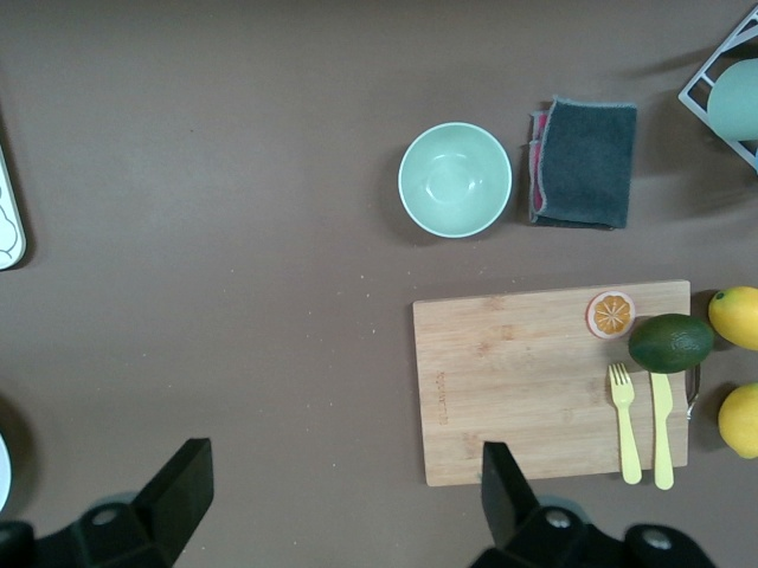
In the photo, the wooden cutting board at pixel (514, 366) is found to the right of the gripper.
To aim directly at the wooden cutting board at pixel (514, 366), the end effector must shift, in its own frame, down.
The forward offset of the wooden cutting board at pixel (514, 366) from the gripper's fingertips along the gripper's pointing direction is 38.0 centimetres.
